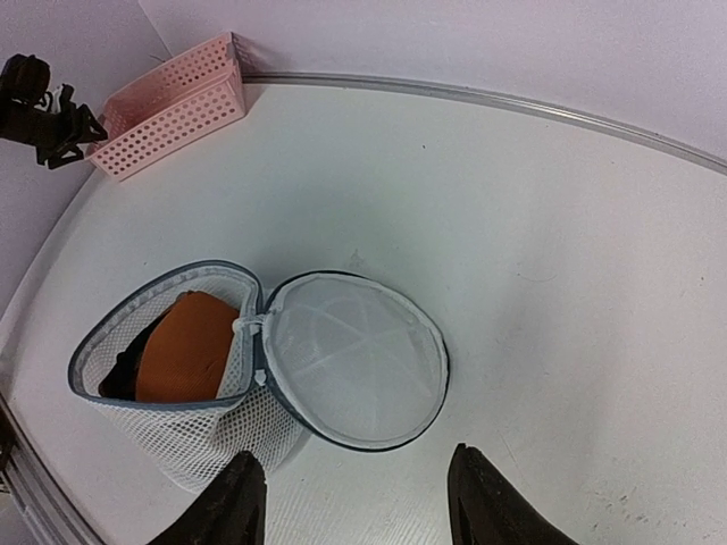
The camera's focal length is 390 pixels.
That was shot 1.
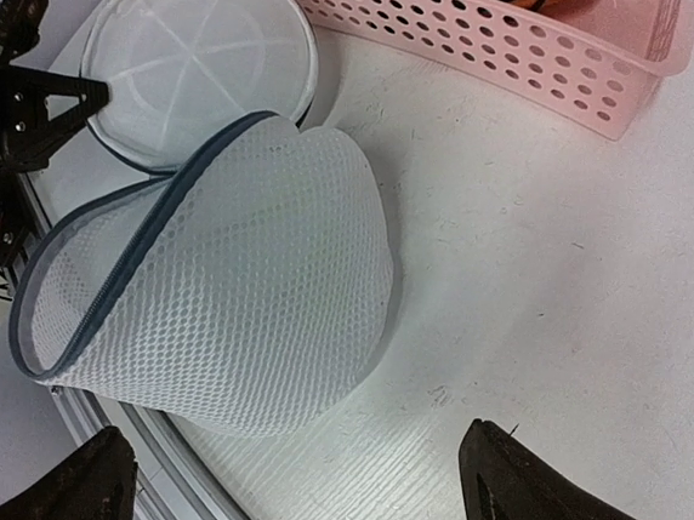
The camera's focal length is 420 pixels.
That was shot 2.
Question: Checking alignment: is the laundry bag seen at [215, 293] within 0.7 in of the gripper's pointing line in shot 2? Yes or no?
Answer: no

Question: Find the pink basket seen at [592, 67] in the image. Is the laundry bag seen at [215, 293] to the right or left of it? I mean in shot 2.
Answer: left

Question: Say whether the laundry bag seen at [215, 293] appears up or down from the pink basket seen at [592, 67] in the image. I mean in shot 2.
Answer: down

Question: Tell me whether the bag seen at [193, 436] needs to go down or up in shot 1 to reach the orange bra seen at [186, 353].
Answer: up

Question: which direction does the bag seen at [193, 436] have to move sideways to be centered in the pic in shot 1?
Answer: right

